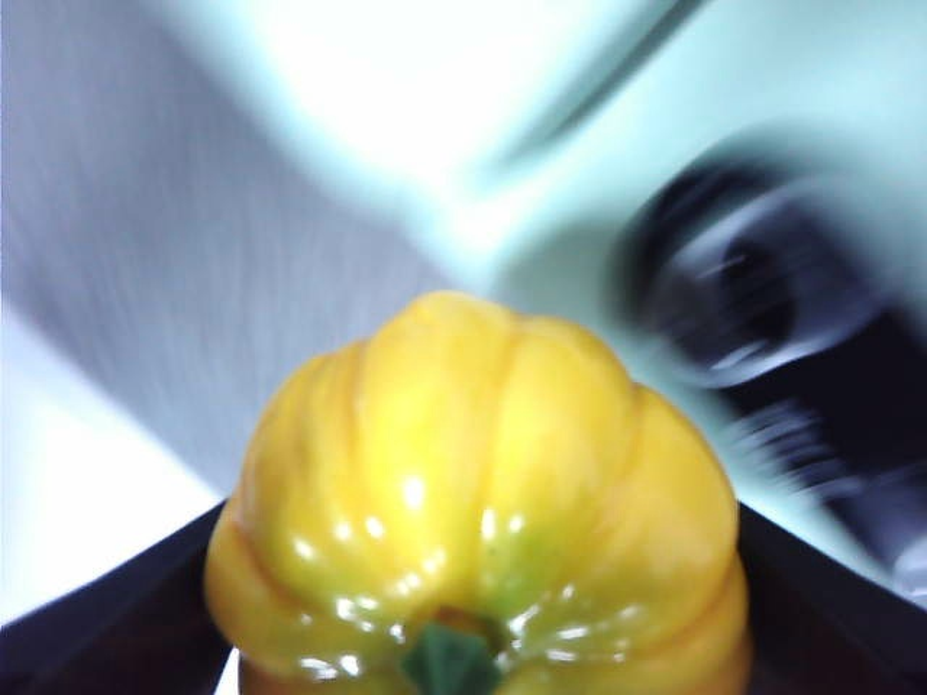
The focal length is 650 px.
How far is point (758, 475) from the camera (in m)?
0.16
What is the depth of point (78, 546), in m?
0.27
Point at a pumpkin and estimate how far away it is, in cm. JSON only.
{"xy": [478, 507], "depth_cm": 7.5}
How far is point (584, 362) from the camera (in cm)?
9.1
